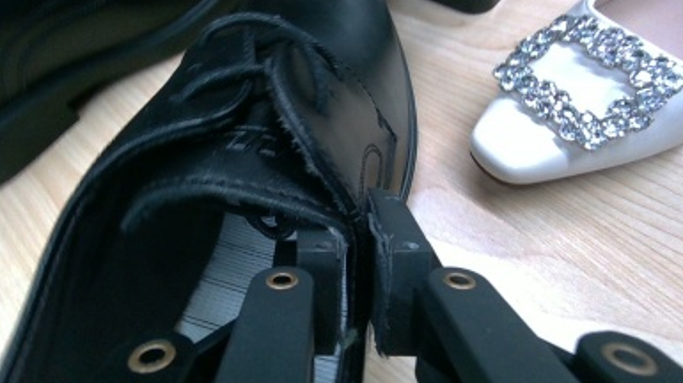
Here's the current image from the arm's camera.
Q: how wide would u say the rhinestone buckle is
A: 2.2 inches.
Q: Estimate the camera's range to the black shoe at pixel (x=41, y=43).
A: 8.2 inches.
